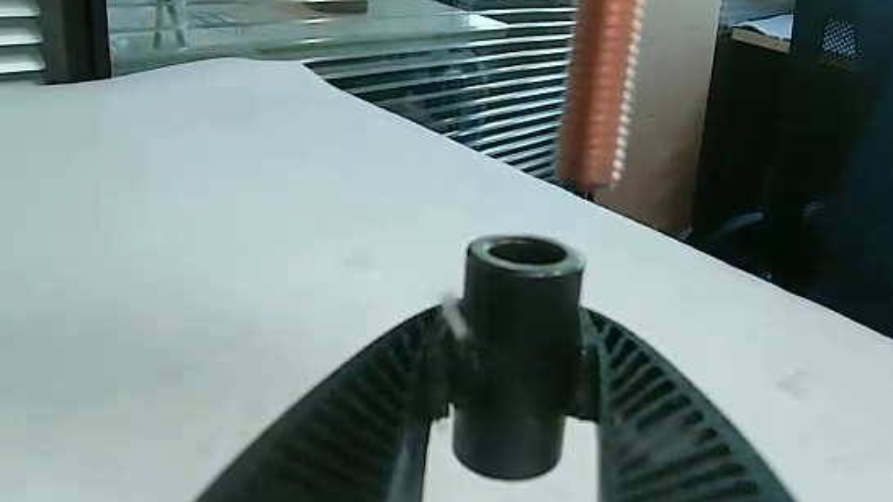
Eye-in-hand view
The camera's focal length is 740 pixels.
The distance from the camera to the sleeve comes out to 126 mm.
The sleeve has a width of 23 mm.
